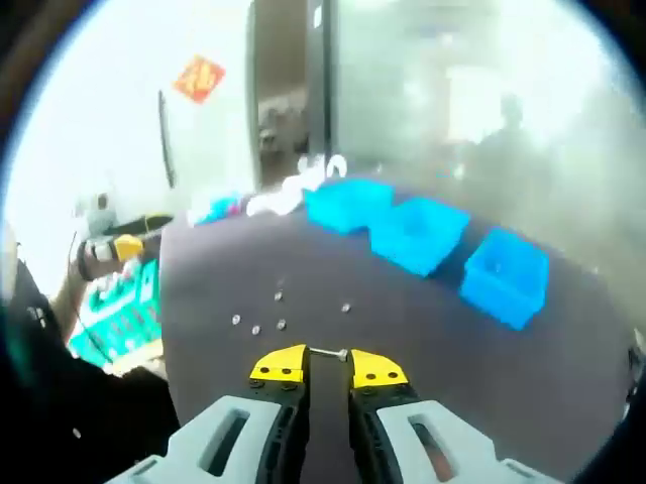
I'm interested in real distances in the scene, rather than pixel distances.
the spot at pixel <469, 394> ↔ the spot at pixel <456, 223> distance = 0.292 m
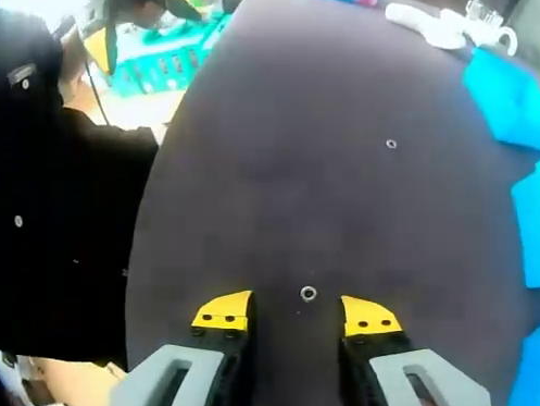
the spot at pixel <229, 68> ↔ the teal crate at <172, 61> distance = 1.132 m
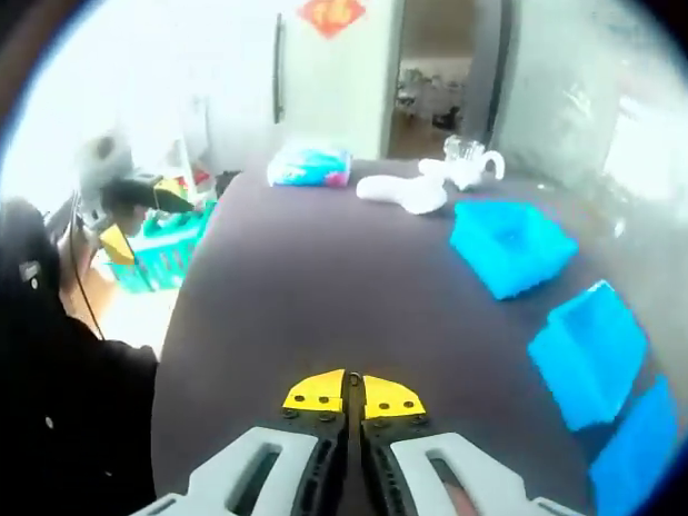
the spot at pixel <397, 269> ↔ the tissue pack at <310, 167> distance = 0.233 m
